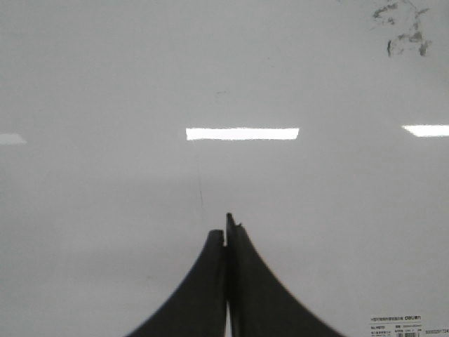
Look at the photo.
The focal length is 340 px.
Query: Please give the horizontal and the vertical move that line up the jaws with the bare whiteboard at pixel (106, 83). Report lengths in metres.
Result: 0.111m to the left and 0.025m up, roughly.
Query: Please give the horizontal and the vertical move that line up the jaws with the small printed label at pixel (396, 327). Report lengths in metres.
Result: 0.169m to the right and 0.207m down, roughly.
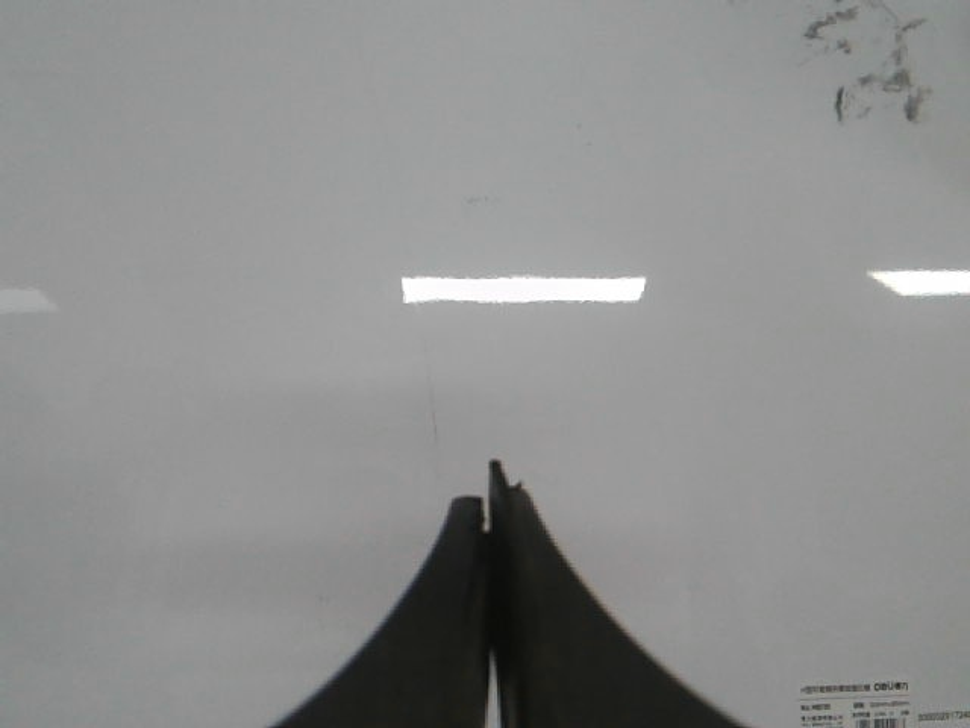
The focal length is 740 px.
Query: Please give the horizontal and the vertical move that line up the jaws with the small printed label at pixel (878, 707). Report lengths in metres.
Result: 0.181m to the right and 0.209m down, roughly.
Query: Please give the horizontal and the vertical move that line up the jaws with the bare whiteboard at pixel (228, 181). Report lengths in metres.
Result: 0.111m to the left and 0.025m up, roughly.
